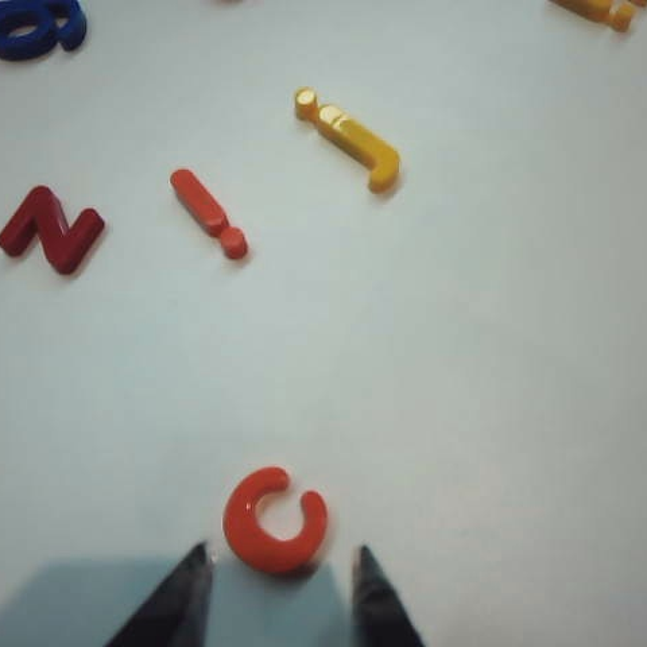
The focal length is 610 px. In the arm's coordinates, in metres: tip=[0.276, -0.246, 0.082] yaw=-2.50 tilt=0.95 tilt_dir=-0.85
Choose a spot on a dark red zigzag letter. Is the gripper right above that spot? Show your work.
Dark red zigzag letter: pixel (39, 214)
Spot straight below the gripper: (319, 586)
Offset right in the picture ≈ -0.081 m
Offset up in the picture ≈ 0.094 m
Picture right, in the arm's axes = (cos(yaw), sin(yaw)) = (cos(-2.50), sin(-2.50)) = (-0.801, -0.598)
Picture up, in the arm's axes = (-sin(yaw), cos(yaw)) = (0.598, -0.801)
Move = offset right × picture right + offset up × picture up = -0.081 × (-0.801, -0.598) + 0.094 × (0.598, -0.801) = (0.121, -0.027) m
Target = tip + move = (0.276, -0.246) + (0.121, -0.027) = (0.397, -0.273) m
Distance to move = √(0.121² + (-0.027)²) = 0.124 m
Lined up (within 0.02 m)? 0.124 ≥ 0.02, so no
